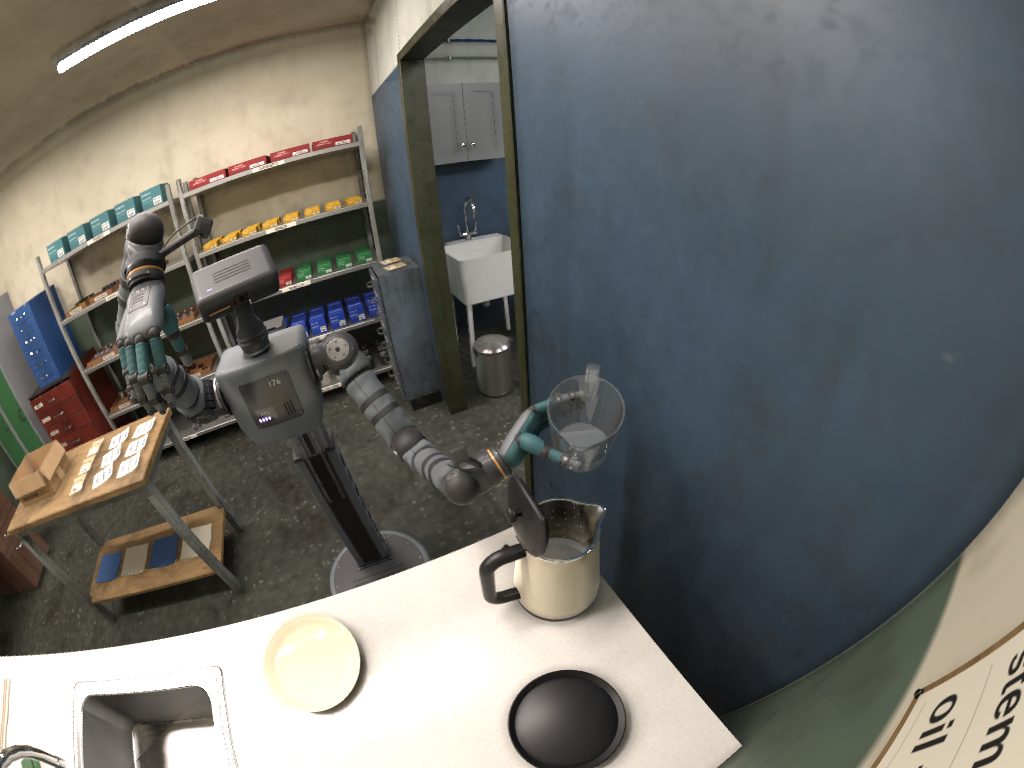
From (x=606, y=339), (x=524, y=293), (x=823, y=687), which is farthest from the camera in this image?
(x=524, y=293)

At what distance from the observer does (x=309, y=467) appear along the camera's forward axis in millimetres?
1093

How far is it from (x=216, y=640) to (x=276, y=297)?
8.571 ft

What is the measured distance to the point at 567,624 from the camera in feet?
1.981

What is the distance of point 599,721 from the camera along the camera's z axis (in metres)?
0.439

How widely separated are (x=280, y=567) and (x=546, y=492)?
1414 mm

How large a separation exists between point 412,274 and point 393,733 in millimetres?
2117

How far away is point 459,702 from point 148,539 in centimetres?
216.7

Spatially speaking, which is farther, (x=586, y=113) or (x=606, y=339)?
(x=606, y=339)

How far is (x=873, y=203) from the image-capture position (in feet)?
0.835

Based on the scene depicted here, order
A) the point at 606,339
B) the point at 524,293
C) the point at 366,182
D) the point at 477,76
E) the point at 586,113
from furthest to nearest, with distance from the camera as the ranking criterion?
the point at 477,76 > the point at 366,182 > the point at 524,293 > the point at 606,339 > the point at 586,113

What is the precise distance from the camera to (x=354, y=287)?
282.9 centimetres

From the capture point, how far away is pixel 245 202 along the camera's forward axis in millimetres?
2112

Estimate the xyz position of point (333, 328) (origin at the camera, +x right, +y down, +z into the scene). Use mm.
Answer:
(-1230, -382, 2526)

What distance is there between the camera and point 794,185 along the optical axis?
33.4 centimetres

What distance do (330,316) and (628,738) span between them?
2.689 meters

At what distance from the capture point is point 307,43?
171.6 centimetres

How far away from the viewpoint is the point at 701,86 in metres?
0.378

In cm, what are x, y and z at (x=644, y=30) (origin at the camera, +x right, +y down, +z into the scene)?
(19.7, -52.7, 40.0)

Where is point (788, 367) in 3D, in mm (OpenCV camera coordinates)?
(359, -21, 428)

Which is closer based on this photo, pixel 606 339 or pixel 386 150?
pixel 606 339

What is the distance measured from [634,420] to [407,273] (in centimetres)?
173.7

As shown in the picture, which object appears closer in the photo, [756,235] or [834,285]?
[834,285]
